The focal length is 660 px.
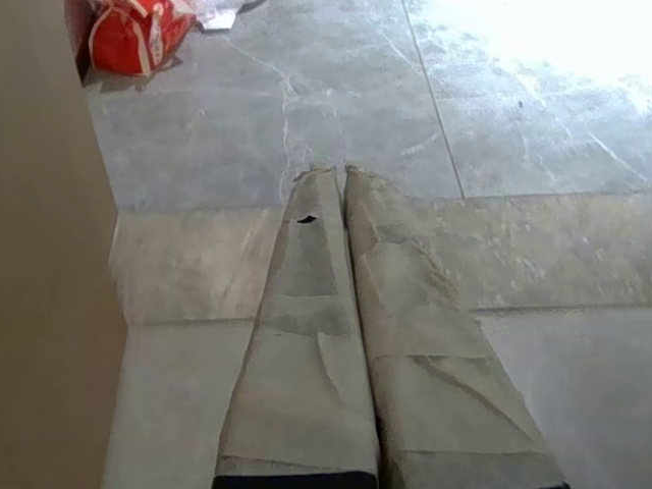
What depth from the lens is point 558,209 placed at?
3.855 ft

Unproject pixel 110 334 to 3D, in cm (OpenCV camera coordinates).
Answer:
(-29.5, 12.3, 88.8)

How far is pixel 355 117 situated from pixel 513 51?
0.457 m

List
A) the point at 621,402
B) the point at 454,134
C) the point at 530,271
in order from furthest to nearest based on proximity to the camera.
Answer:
the point at 454,134 → the point at 530,271 → the point at 621,402

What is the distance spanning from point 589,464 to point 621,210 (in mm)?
498

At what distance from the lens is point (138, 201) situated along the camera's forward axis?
1177 millimetres

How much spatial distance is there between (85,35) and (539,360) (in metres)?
1.186

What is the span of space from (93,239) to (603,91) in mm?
1117

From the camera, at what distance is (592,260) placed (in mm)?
1093

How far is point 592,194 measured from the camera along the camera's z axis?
1.206 m

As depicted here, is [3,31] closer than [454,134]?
Yes

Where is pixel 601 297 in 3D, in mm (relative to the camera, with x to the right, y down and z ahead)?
(416, 81, 1040)

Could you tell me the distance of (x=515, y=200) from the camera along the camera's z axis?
119.0 centimetres

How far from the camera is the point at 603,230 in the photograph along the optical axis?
3.744 ft

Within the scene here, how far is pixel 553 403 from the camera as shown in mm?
913

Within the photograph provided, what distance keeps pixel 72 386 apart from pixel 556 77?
119.1 centimetres

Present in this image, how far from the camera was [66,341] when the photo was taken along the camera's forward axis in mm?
728

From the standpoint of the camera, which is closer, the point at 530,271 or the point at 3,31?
the point at 3,31

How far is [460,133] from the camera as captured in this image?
132.0 cm

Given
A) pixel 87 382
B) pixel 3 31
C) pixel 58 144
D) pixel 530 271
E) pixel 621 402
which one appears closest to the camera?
pixel 3 31

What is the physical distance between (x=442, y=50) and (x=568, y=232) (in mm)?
607

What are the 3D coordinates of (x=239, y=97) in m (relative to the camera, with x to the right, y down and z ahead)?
(-0.188, -0.317, 1.405)

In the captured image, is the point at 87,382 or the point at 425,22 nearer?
the point at 87,382
